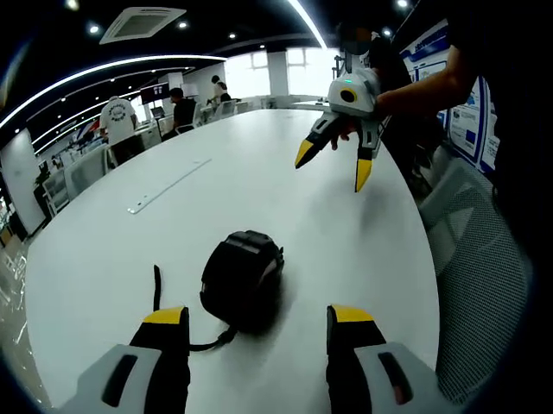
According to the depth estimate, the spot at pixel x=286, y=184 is 14.8 inches from the camera.
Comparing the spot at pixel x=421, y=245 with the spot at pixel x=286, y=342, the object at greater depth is the spot at pixel x=421, y=245.
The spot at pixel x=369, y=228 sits 10.3 inches from the camera.
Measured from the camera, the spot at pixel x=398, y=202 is 12.2 inches away.
